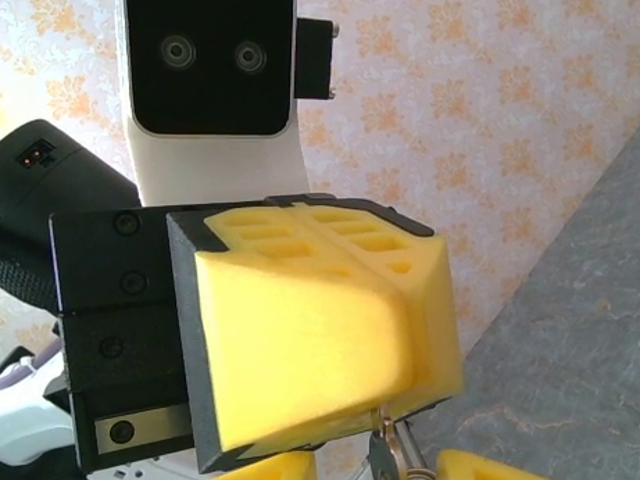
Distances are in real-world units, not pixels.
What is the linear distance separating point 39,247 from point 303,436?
0.15 metres

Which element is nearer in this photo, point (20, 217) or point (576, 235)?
point (20, 217)

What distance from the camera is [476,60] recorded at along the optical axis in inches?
27.82

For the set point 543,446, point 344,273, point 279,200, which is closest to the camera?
point 344,273

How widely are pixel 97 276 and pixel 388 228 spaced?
0.07 m

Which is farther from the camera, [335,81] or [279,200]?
[335,81]

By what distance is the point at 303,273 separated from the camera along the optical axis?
8.4 cm

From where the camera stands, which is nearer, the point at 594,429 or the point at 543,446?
the point at 594,429

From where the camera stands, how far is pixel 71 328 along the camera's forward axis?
0.14m

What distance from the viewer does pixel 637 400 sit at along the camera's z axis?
0.42 m

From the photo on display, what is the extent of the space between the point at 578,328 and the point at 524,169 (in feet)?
0.88

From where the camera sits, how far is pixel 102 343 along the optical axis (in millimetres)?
139

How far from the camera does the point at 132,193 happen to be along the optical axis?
0.717 feet

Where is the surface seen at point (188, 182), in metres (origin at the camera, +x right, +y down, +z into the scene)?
(-0.036, -0.016, 0.157)

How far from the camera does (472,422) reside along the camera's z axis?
60.5cm

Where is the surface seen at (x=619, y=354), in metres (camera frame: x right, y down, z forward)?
(0.276, 0.105, 0.469)

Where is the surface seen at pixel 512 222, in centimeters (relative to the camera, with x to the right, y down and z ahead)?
(27.1, -2.5, 74.1)

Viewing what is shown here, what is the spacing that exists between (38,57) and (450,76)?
493 millimetres

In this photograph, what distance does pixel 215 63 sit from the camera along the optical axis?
0.15 metres

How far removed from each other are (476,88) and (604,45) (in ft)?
0.63

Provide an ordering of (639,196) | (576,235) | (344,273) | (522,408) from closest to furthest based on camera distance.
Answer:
(344,273)
(522,408)
(639,196)
(576,235)

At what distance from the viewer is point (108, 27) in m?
0.67

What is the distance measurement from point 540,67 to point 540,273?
0.915 ft
